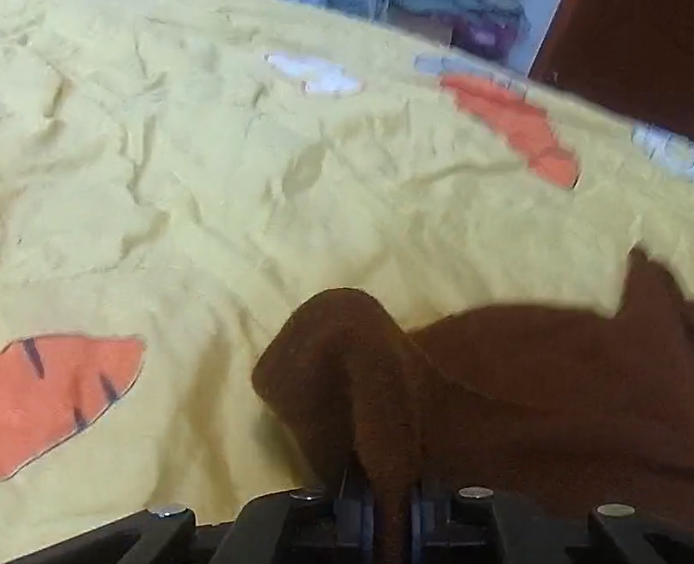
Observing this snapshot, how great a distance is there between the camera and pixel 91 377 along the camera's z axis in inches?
6.86

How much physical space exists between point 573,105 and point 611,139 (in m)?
0.058

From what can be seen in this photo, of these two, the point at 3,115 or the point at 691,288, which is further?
the point at 691,288

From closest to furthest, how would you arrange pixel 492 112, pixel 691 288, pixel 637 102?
pixel 691 288
pixel 492 112
pixel 637 102

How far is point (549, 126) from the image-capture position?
17.82 inches

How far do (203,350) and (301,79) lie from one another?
23.3cm

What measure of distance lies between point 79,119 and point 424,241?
0.170 metres

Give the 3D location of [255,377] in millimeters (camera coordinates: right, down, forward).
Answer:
(-25, 26, 175)

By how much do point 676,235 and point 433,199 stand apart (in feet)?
0.584

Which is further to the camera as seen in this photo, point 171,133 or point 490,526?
point 171,133

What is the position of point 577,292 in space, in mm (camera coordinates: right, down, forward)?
(106, 4, 284)

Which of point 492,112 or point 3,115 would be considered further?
point 492,112

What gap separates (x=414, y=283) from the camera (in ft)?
0.825

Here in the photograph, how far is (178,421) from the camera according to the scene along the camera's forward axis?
0.562ft

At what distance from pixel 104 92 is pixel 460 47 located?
1.851 metres

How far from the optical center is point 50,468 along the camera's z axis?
0.485ft

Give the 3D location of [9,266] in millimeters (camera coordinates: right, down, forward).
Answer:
(-115, -6, 197)

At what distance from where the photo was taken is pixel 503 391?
0.667 ft

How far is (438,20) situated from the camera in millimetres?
1850

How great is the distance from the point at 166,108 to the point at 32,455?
0.207m

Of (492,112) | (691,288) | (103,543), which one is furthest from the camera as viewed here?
(492,112)

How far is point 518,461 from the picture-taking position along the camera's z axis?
0.179 m

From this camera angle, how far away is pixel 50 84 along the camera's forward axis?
11.69 inches
